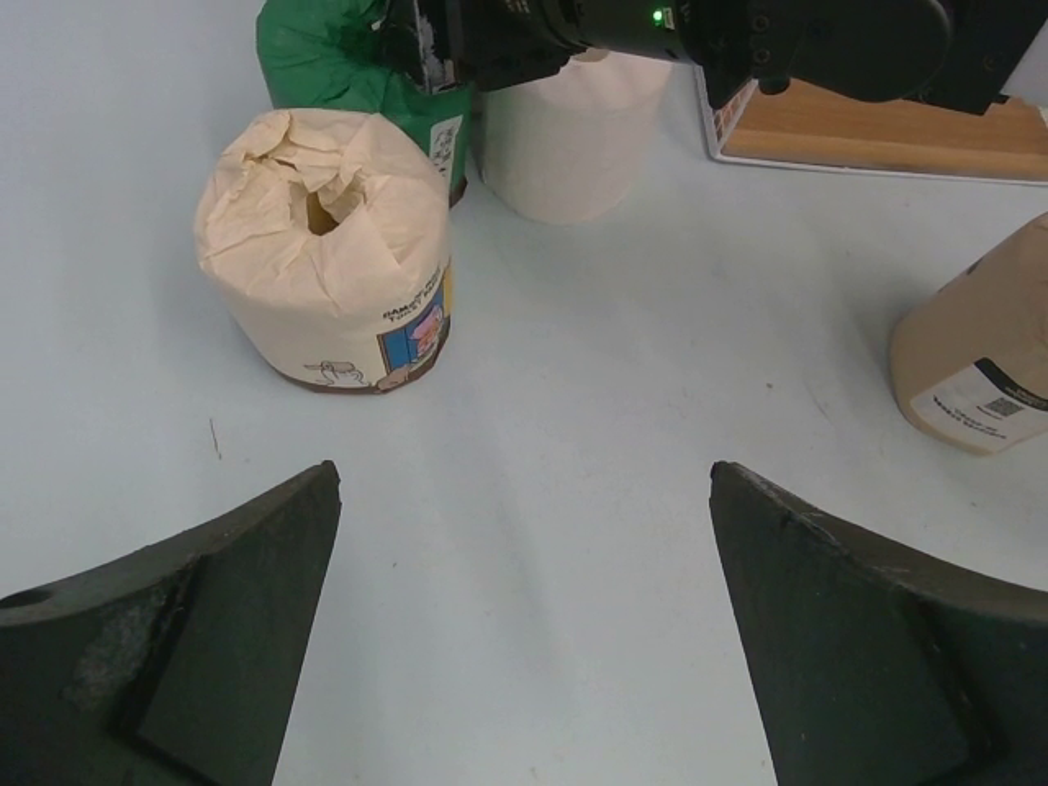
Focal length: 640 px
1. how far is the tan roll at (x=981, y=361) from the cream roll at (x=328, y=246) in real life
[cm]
35.1 centimeters
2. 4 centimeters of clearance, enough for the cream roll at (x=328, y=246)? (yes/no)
no
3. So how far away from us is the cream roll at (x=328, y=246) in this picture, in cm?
27.4 centimeters
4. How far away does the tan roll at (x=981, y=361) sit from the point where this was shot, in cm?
35.3 centimeters
